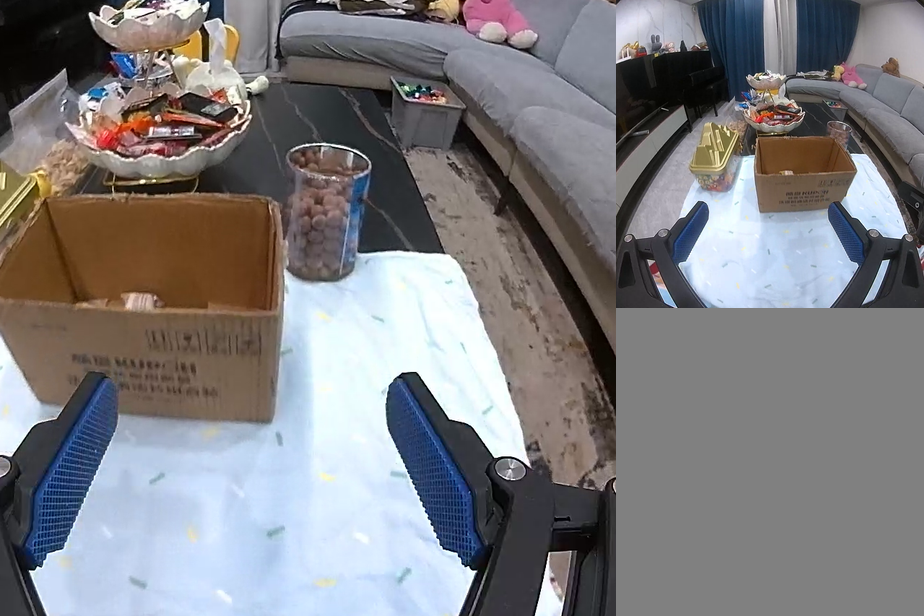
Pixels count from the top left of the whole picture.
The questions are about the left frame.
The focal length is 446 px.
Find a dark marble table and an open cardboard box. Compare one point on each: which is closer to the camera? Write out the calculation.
Dark marble table: pixel (317, 120), depth ≈ 92.8 cm
Open cardboard box: pixel (158, 337), depth ≈ 30.7 cm
Depths: 30.7 < 92.8
Answer: open cardboard box
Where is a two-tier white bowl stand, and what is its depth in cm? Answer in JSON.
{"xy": [165, 141], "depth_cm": 60.8}
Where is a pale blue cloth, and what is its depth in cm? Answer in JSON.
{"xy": [246, 517], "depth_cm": 31.9}
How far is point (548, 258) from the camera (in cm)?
117.8
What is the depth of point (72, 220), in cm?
42.4
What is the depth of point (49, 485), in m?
0.075
